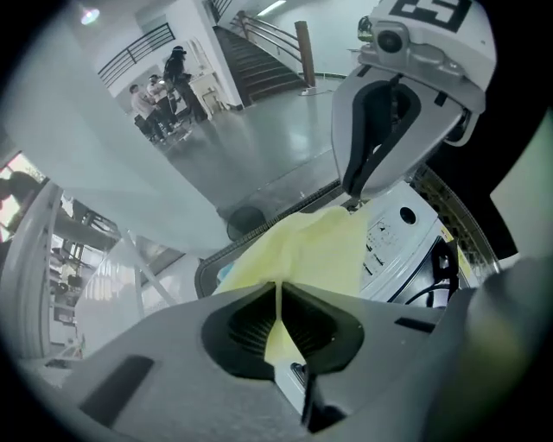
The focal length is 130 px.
Looking at this photo, is the spot at (187,157) or the spot at (206,234) farther from where the picture was taken?
spot at (187,157)

I want to know how far the spot at (253,222) is from the camera. Answer in cm. Just the number.
73.5

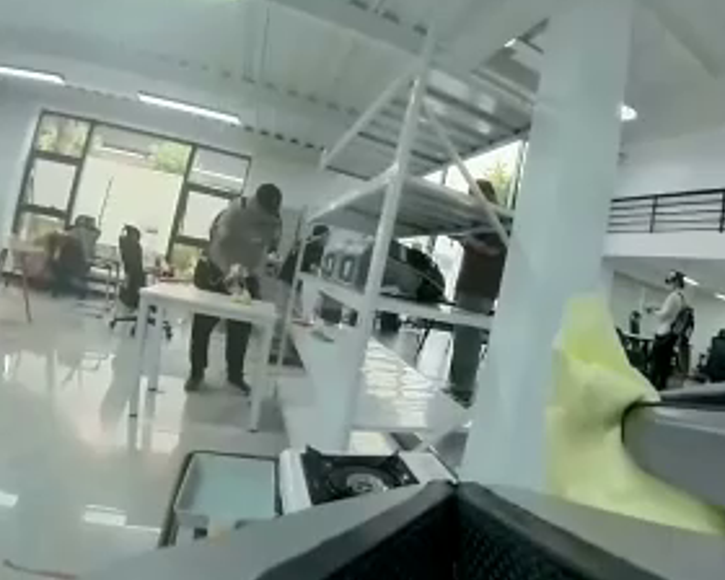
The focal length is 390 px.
Looking at this photo, is the spot at (384,407) or the spot at (221,506) farther from where the picture was taken?
spot at (384,407)

I want to know how far the spot at (208,454) is from the camera. Answer in cm. Just the number.
76.8

